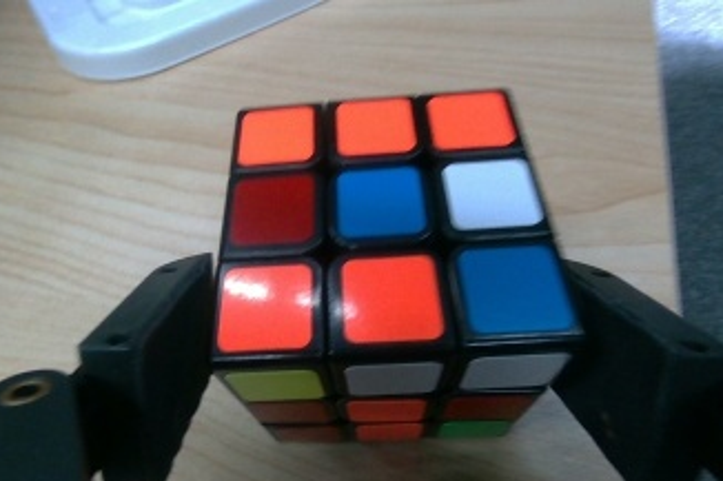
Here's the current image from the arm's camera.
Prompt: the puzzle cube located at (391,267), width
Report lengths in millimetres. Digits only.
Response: 51

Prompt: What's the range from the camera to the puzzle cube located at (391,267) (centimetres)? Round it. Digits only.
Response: 7

